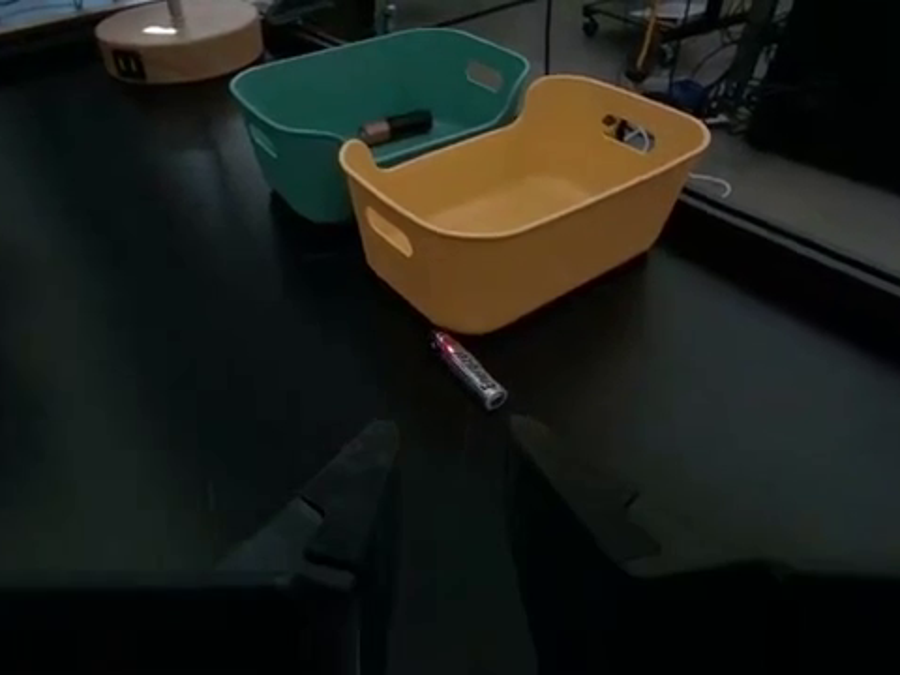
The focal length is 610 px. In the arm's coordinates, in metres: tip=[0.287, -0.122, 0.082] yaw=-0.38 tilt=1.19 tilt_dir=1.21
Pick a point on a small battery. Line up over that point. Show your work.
Small battery: at (467, 370)
Spot straight below the gripper: (438, 650)
Offset right in the image ≈ 0.018 m
Offset up in the image ≈ 0.102 m
Image right, in the arm's axes = (cos(yaw), sin(yaw)) = (cos(-0.38), sin(-0.38)) = (0.929, -0.371)
Image up, in the arm's axes = (-sin(yaw), cos(yaw)) = (0.371, 0.929)
Move = offset right × image right + offset up × image up = 0.018 × (0.929, -0.371) + 0.102 × (0.371, 0.929) = (0.055, 0.088) m
New position = tip + move = (0.287, -0.122) + (0.055, 0.088) = (0.342, -0.034) m
Length of the move = √(0.055² + 0.088²) = 0.104 m
Lined up before moving (within 0.02 m)? 0.104 ≥ 0.02, so no
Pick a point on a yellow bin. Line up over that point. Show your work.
Yellow bin: at (518, 197)
Spot straight below the gripper: (438, 650)
Offset right in the image ≈ 0.061 m
Offset up in the image ≈ 0.239 m
Image right, in the arm's axes = (cos(yaw), sin(yaw)) = (cos(-0.38), sin(-0.38)) = (0.929, -0.371)
Image up, in the arm's axes = (-sin(yaw), cos(yaw)) = (0.371, 0.929)
Move = offset right × image right + offset up × image up = 0.061 × (0.929, -0.371) + 0.239 × (0.371, 0.929) = (0.145, 0.199) m
New position = tip + move = (0.287, -0.122) + (0.145, 0.199) = (0.432, 0.077) m
Length of the move = √(0.145² + 0.199²) = 0.246 m
Lined up before moving (within 0.02 m)? 0.246 ≥ 0.02, so no
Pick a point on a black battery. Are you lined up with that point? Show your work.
Black battery: at (396, 128)
Spot straight below the gripper: (438, 650)
Offset right in the image ≈ -0.005 m
Offset up in the image ≈ 0.325 m
Image right, in the arm's axes = (cos(yaw), sin(yaw)) = (cos(-0.38), sin(-0.38)) = (0.929, -0.371)
Image up, in the arm's axes = (-sin(yaw), cos(yaw)) = (0.371, 0.929)
Move = offset right × image right + offset up × image up = -0.005 × (0.929, -0.371) + 0.325 × (0.371, 0.929) = (0.116, 0.304) m
New position = tip + move = (0.287, -0.122) + (0.116, 0.304) = (0.403, 0.182) m
Length of the move = √(0.116² + 0.304²) = 0.325 m
Lined up (within 0.02 m)? 0.325 ≥ 0.02, so no
